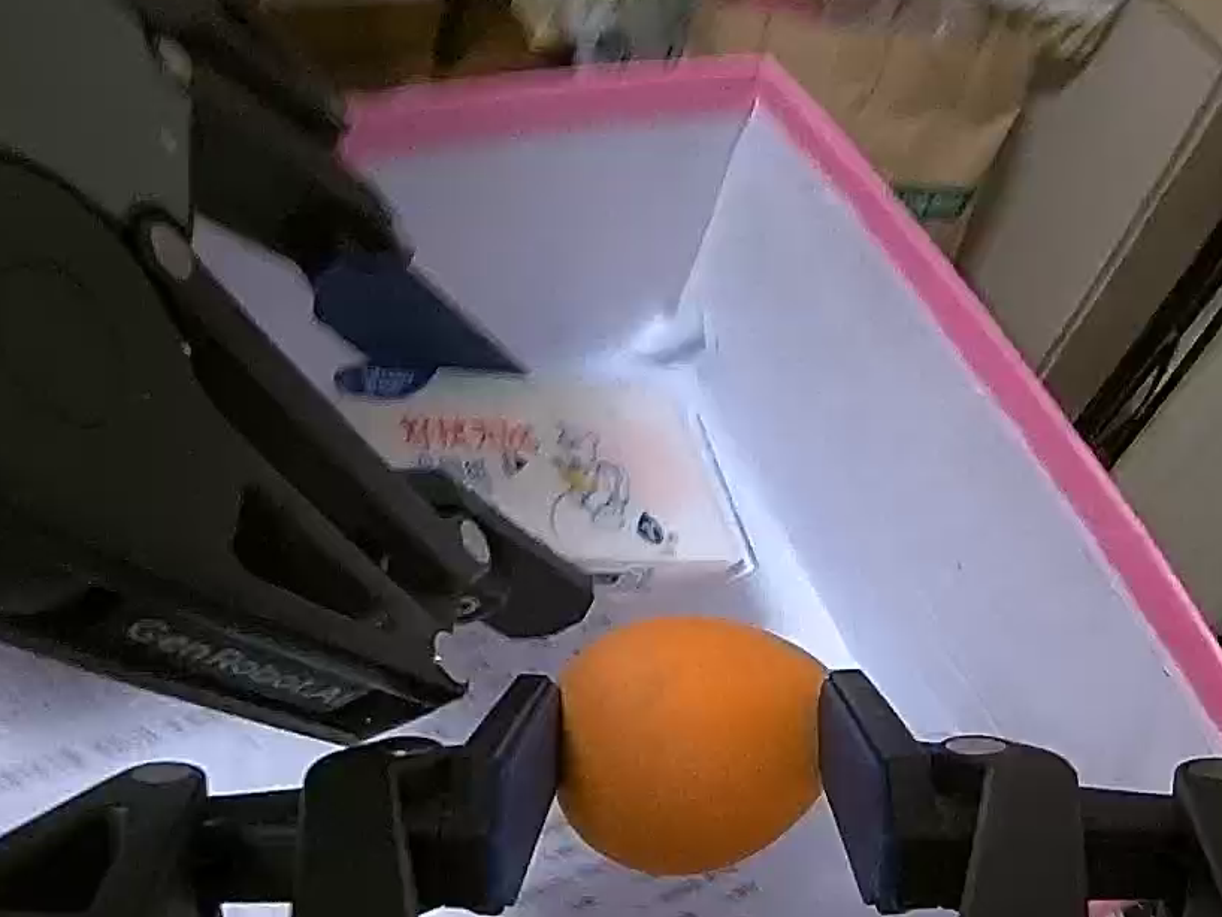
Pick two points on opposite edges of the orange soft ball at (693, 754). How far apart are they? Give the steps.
Real size ≈ 3.6 cm
Edges: (693, 619), (693, 874)
Size in the image = 874 - 619 = 255 px
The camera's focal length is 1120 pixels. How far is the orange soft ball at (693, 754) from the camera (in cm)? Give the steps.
Distance = focal length * real size / size in the image = 1120 * 3.6 / 255 = 15.8 cm
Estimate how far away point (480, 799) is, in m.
0.103
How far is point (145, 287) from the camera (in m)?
0.108
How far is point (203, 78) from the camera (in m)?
0.143
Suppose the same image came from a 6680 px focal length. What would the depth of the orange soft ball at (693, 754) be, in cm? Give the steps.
Distance = focal length * real size / size in the image = 6680 * 3.6 / 255 = 94.3 cm
